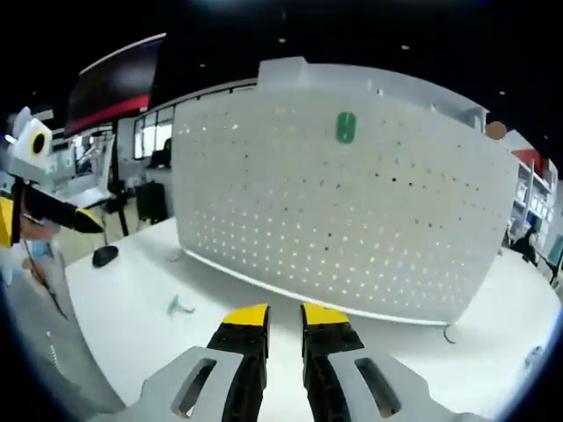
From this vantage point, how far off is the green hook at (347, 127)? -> 0.225m
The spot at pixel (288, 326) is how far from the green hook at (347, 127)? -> 0.326m
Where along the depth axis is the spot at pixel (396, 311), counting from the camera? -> 0.279m
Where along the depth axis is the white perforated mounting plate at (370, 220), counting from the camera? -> 0.253m
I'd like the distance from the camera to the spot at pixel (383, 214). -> 0.243m
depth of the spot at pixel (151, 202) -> 2.104m
